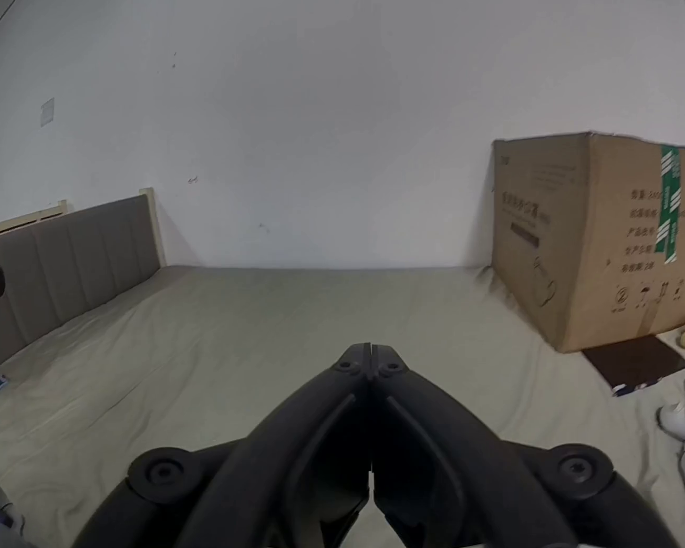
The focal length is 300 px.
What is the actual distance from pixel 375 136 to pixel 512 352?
2.783ft

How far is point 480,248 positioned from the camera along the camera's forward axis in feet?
3.634

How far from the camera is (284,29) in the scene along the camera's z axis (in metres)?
0.886

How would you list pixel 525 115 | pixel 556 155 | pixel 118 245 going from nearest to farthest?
1. pixel 556 155
2. pixel 525 115
3. pixel 118 245

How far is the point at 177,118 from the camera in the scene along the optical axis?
1.083 m

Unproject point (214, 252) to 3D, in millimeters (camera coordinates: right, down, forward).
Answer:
(-588, -83, 1296)

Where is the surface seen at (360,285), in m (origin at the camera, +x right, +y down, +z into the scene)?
(0.060, 0.041, 1.036)

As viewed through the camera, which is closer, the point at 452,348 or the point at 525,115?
the point at 452,348

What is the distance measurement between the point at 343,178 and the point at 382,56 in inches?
19.46

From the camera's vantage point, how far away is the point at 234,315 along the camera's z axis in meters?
0.866

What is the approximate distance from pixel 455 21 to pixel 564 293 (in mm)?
1019

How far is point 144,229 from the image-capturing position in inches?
47.05

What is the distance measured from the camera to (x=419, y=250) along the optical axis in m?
1.147

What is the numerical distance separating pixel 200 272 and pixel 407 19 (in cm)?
133.8

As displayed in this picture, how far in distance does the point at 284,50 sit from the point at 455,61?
66.6cm

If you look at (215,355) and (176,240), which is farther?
(176,240)

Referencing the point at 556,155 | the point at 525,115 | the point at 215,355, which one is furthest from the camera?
the point at 525,115

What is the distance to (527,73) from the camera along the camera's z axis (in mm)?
807

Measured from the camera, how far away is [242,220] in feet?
3.991

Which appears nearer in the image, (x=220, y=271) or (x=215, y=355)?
(x=215, y=355)

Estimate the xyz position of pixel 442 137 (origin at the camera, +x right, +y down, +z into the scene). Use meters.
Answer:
(0.366, -0.492, 0.972)

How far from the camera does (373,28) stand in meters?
0.844

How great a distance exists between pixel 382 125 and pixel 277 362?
33.97 inches
